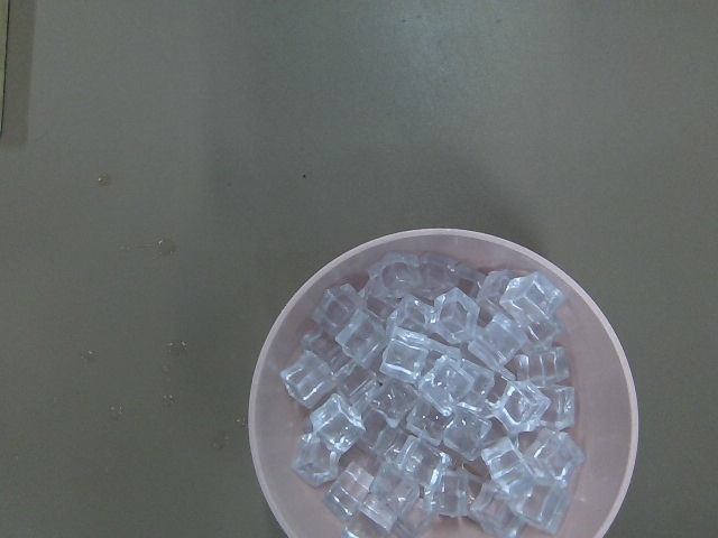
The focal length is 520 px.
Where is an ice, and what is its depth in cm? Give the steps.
Pixel: (338, 425)
Endpoints: (321, 406), (354, 443)
Span in the image = sqrt((354 - 321)**2 + (443 - 406)**2) = 50 px
Physical span ~ 2.8 cm
Depth = focal length * physical span / span in the image = 520 * 2.8 / 50 = 29.1 cm
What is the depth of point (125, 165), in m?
0.379
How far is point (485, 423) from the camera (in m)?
0.298
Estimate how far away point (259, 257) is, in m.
0.372
